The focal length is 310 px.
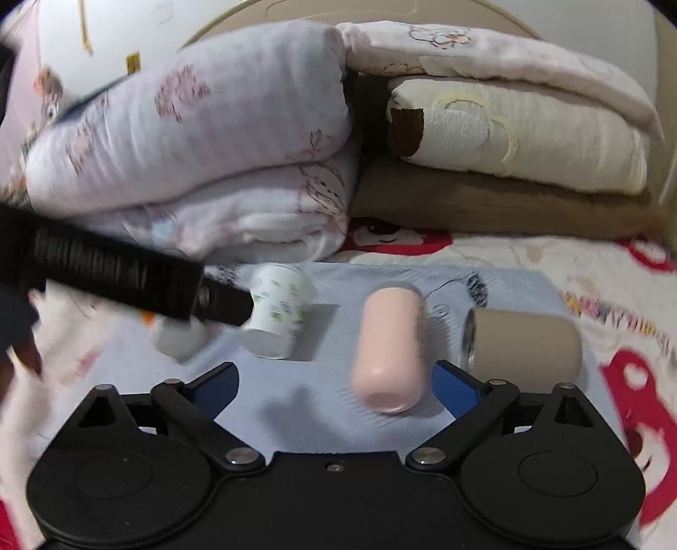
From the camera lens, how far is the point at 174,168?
1.172 feet

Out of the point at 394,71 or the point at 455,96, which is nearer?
the point at 455,96

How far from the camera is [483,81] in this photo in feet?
1.158

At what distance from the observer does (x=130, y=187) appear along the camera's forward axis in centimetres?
37.8

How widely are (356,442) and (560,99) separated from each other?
54.9 cm

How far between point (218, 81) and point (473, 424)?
1.282ft

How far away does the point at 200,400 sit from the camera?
0.329 feet

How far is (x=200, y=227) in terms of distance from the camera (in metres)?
0.406

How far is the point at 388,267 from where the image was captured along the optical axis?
39.3 centimetres

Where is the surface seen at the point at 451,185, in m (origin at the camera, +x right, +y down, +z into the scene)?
(0.180, -0.166, 0.440)

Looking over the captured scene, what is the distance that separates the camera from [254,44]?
277mm

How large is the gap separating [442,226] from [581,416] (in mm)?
446

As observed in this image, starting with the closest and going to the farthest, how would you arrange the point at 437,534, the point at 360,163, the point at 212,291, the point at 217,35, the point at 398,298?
1. the point at 437,534
2. the point at 212,291
3. the point at 398,298
4. the point at 217,35
5. the point at 360,163

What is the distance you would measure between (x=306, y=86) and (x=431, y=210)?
0.262 metres

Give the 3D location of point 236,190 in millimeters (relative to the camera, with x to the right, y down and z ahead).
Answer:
(-130, -139, 391)

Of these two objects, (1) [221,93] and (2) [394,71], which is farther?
(2) [394,71]

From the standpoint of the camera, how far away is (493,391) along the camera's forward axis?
3.30 inches

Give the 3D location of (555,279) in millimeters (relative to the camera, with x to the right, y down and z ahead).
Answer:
(322, -22, 378)

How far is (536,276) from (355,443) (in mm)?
320

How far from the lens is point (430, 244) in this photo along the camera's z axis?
47.1cm

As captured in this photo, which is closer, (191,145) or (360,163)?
(191,145)

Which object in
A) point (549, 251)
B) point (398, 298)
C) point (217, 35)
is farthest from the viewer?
point (549, 251)

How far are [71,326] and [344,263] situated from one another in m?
0.463
